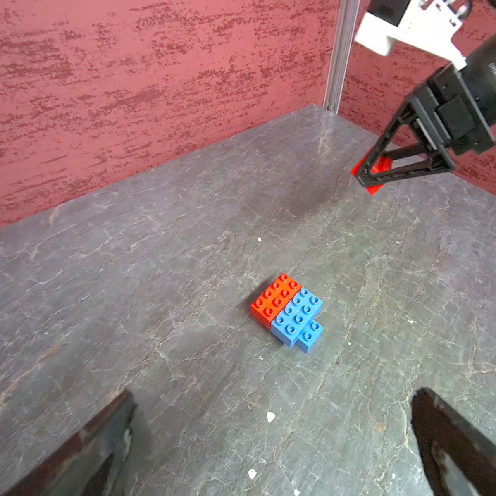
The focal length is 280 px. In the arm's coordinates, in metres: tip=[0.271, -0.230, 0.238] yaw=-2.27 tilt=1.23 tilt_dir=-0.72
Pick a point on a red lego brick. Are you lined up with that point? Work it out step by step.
Red lego brick: at (268, 305)
Going straight down, the gripper lands at: (262, 484)
Gap right in the picture ≈ 0.002 m
Gap up in the picture ≈ 0.155 m
Picture right, in the arm's axes = (cos(yaw), sin(yaw)) = (cos(-2.27), sin(-2.27)) = (-0.644, -0.765)
Picture up, in the arm's axes = (-sin(yaw), cos(yaw)) = (0.765, -0.644)
Move = gap right * picture right + gap up * picture up = 0.002 * (-0.644, -0.765) + 0.155 * (0.765, -0.644) = (0.117, -0.101) m
Target = tip + move = (0.271, -0.230) + (0.117, -0.101) = (0.388, -0.331) m
Distance to move = sqrt(0.117^2 + (-0.101)^2) = 0.155 m
Lined up (within 0.02 m)? 0.155 >= 0.02, so no
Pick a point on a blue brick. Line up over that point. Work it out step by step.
Blue brick: at (312, 331)
Going straight down, the gripper lands at: (262, 484)
Gap right in the picture ≈ 0.056 m
Gap up in the picture ≈ 0.134 m
Picture right, in the arm's axes = (cos(yaw), sin(yaw)) = (cos(-2.27), sin(-2.27)) = (-0.644, -0.765)
Picture up, in the arm's axes = (-sin(yaw), cos(yaw)) = (0.765, -0.644)
Move = gap right * picture right + gap up * picture up = 0.056 * (-0.644, -0.765) + 0.134 * (0.765, -0.644) = (0.066, -0.129) m
Target = tip + move = (0.271, -0.230) + (0.066, -0.129) = (0.337, -0.359) m
Distance to move = sqrt(0.066^2 + (-0.129)^2) = 0.145 m
Lined up before the move (within 0.02 m)? 0.145 >= 0.02, so no
